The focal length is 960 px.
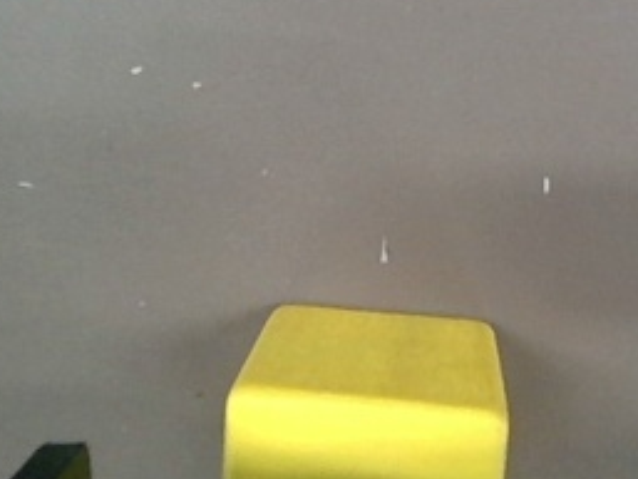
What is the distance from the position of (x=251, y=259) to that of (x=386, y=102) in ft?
0.147

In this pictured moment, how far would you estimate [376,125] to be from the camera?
0.660 ft

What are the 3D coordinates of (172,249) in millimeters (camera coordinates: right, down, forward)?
(-31, 2, 214)

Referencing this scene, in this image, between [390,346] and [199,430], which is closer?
[390,346]

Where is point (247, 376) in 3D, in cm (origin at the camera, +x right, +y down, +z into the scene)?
(-1.2, 2.4, 17.8)

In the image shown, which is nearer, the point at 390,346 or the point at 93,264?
the point at 390,346

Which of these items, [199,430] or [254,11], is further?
[199,430]

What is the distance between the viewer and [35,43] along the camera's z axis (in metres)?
0.206

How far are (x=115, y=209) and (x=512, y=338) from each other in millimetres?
90

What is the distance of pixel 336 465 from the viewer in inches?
6.68

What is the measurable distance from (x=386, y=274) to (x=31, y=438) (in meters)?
0.088

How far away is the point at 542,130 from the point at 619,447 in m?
0.074

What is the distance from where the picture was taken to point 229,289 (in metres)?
0.215

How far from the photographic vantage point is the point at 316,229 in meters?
0.209

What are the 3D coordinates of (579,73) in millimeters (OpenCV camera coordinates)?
(54, -34, 193)

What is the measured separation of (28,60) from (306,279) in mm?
74

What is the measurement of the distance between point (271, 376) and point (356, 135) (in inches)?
2.13

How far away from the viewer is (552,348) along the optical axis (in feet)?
0.686

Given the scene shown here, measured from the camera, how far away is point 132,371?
22.3 centimetres

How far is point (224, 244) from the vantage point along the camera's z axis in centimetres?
21.2

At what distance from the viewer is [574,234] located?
0.202 m
